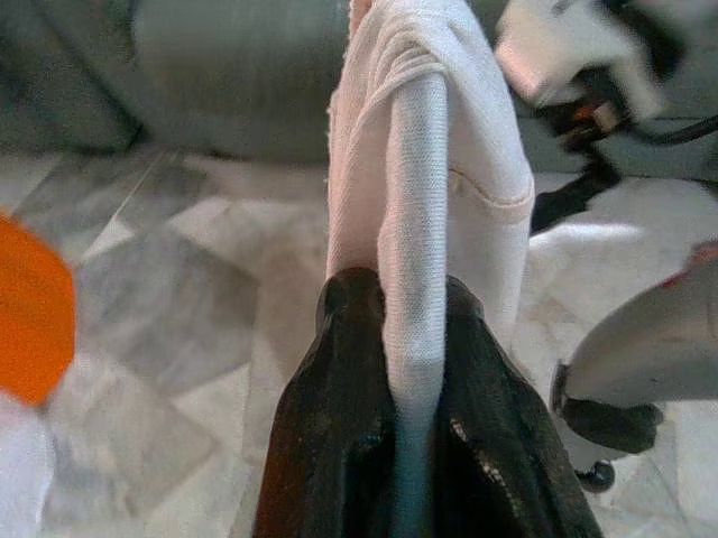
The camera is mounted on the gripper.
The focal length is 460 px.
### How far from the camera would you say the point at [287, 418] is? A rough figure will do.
65 mm

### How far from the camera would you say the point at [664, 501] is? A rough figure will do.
711 mm

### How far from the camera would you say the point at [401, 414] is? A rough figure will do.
60 mm

